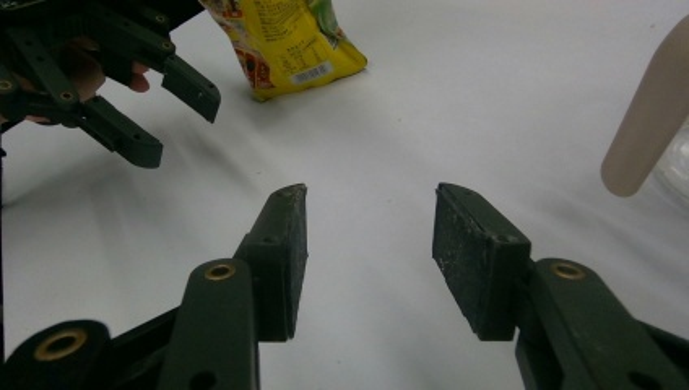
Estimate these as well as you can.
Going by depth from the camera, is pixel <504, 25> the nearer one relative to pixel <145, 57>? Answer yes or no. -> No.
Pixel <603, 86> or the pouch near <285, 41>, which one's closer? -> Pixel <603, 86>.
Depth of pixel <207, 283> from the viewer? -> 6.4 cm.
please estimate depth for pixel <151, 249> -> 23.1 cm.
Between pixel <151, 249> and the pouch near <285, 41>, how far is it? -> 16.7 cm.
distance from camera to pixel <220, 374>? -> 4.6 cm.
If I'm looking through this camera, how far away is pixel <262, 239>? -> 7.4 cm.
